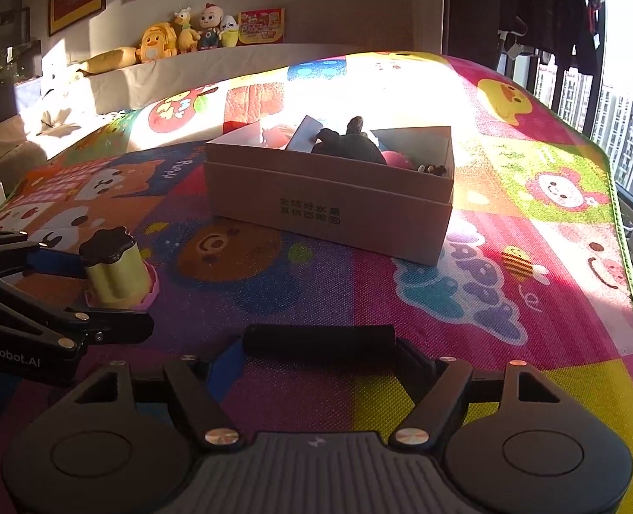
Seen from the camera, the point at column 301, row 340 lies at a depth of one hundred forty-two millimetres.
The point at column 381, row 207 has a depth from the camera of two hundred sixteen millimetres.
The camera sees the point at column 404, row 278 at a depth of two hundred eighteen millimetres.
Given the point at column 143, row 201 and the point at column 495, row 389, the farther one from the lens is the point at column 143, row 201.
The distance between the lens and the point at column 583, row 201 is three hundred eighteen millimetres.
